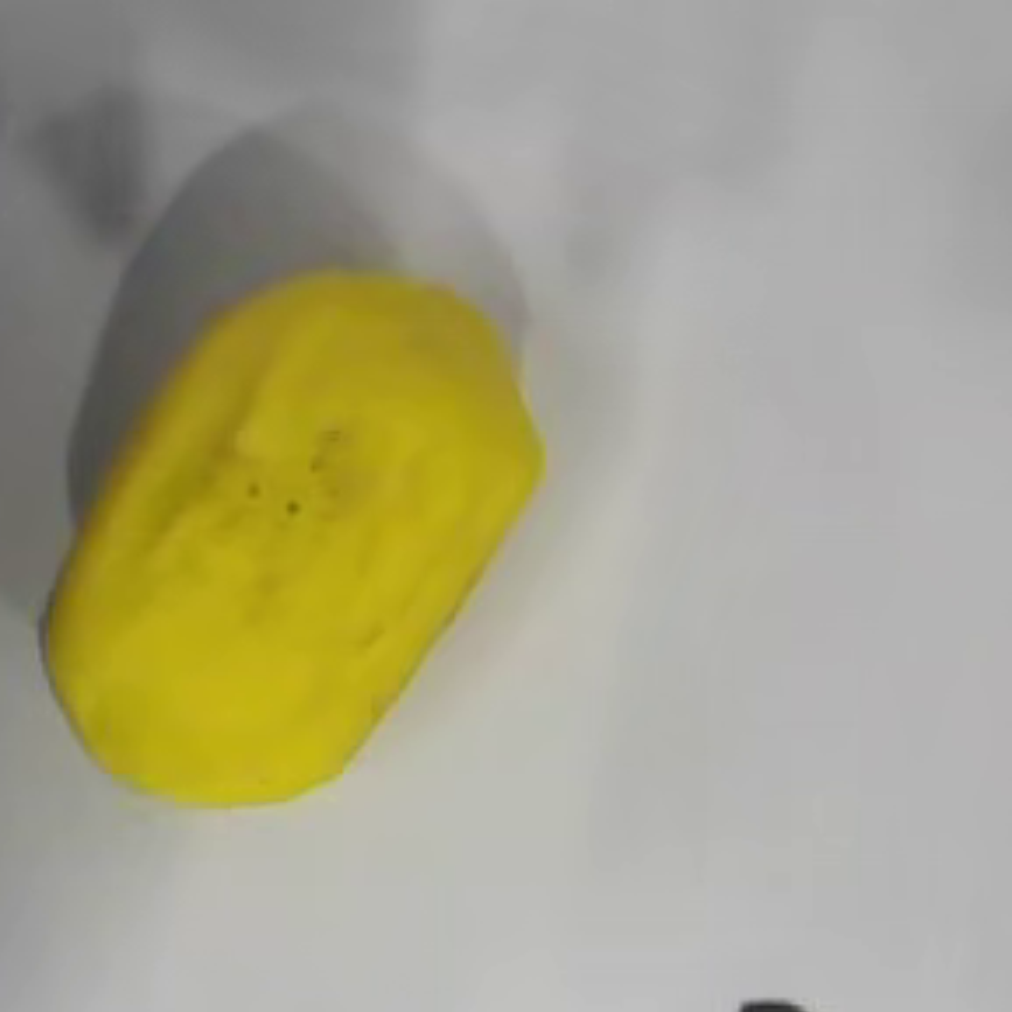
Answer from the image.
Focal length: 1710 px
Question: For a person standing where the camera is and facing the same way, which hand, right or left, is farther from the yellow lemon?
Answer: right

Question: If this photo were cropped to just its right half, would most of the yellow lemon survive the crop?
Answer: no

